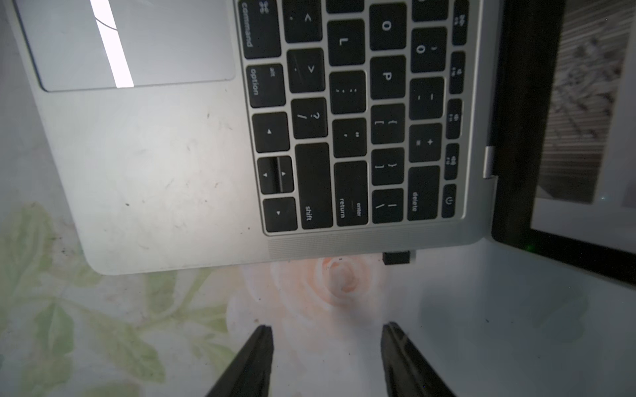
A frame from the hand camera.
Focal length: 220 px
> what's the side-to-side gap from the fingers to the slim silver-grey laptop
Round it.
8 centimetres left
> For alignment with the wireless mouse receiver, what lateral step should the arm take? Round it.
4 centimetres right
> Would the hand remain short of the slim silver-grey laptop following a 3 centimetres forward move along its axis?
yes
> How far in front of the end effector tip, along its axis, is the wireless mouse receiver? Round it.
4 centimetres
